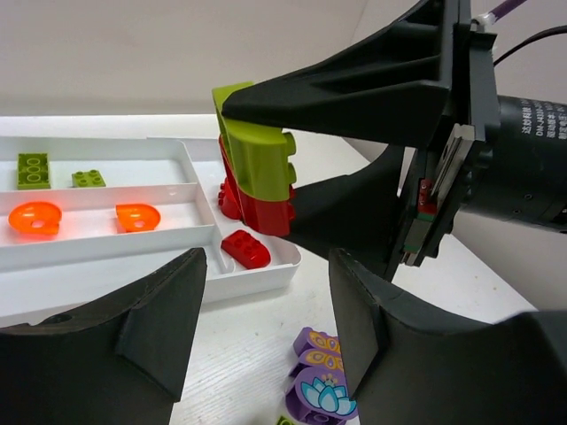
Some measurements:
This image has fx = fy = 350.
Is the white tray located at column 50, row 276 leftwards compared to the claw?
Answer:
Yep
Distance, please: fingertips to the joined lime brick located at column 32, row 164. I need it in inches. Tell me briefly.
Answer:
Estimated at 16.2 inches.
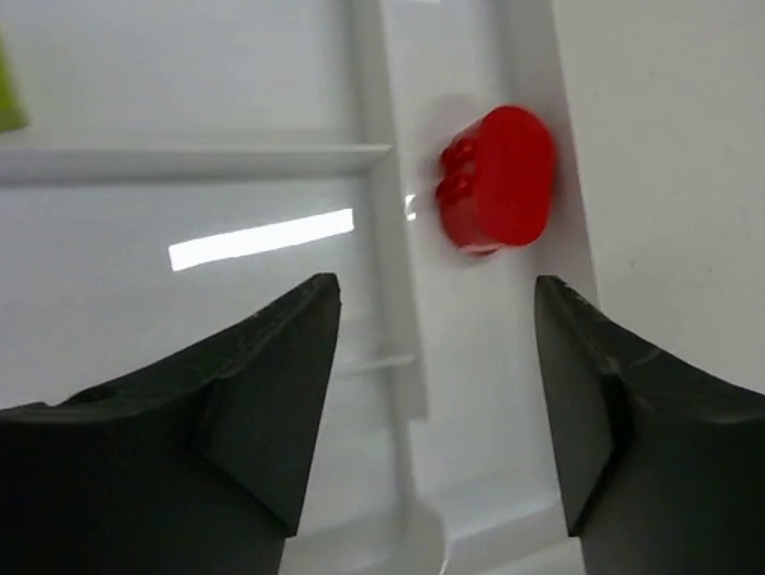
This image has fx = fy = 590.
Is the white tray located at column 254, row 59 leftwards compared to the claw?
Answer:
Yep
